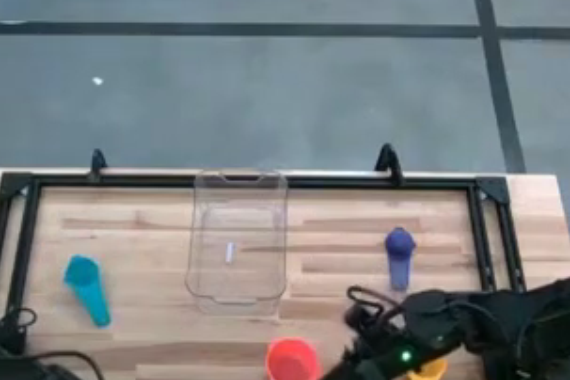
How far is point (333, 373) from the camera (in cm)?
84.0
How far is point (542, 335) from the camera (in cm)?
89.2
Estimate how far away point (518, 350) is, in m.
0.932
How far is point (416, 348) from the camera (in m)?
0.773
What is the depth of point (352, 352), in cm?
84.3
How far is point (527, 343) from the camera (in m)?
0.911
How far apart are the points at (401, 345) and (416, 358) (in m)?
0.025
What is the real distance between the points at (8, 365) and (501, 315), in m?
0.592
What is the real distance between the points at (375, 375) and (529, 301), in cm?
21.8
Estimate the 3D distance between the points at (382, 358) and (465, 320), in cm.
11.5
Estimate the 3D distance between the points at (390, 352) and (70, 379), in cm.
40.0
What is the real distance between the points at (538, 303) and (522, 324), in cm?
3.3
